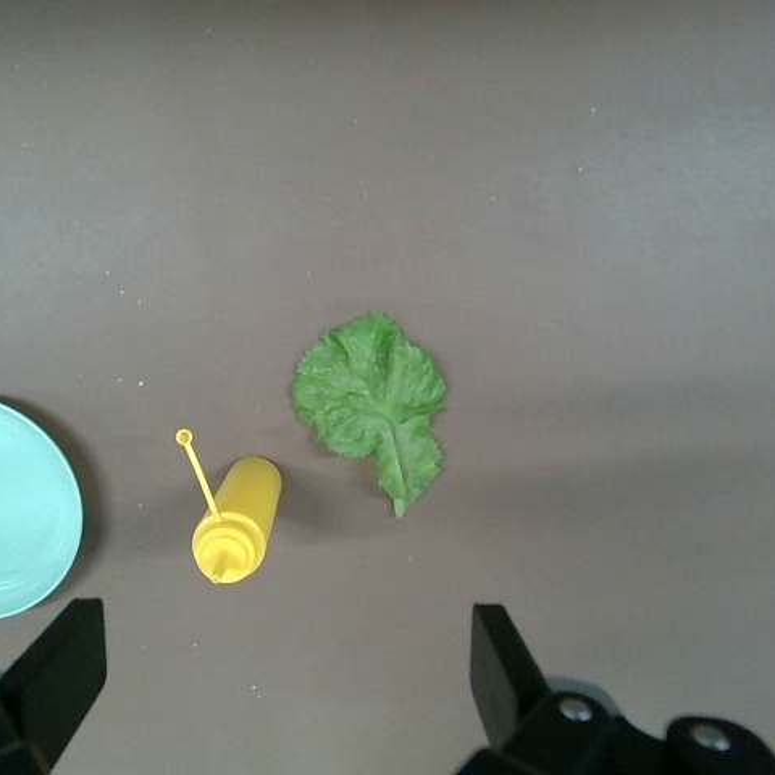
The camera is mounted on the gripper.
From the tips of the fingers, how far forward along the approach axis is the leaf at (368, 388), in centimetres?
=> 36.1
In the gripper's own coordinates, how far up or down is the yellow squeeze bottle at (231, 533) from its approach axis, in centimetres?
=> 5.7 down
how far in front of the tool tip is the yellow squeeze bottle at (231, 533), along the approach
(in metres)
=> 0.226
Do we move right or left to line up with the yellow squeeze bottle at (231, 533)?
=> left
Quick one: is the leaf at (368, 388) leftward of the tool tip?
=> No
